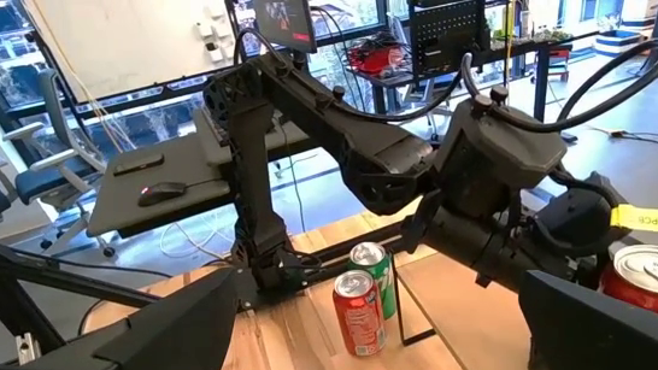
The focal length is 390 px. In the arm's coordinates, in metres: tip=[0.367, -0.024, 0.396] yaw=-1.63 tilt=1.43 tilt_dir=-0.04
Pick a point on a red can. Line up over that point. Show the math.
Red can: at (653, 277)
Where the gripper would land: below the image
Gap right in the image ≈ 0.181 m
Gap up in the image ≈ 0.131 m
Image right, in the arm's axes = (cos(yaw), sin(yaw)) = (cos(-1.63), sin(-1.63)) = (-0.059, -0.998)
Image up, in the arm's axes = (-sin(yaw), cos(yaw)) = (0.998, -0.059)
Move = gap right * image right + gap up * image up = 0.181 * (-0.059, -0.998) + 0.131 * (0.998, -0.059) = (0.120, -0.188) m
New position = tip + move = (0.367, -0.024) + (0.120, -0.188) = (0.487, -0.212) m
Length of the move = sqrt(0.120^2 + (-0.188)^2) = 0.223 m
Lined up already (within 0.02 m)? 0.223 >= 0.02, so no
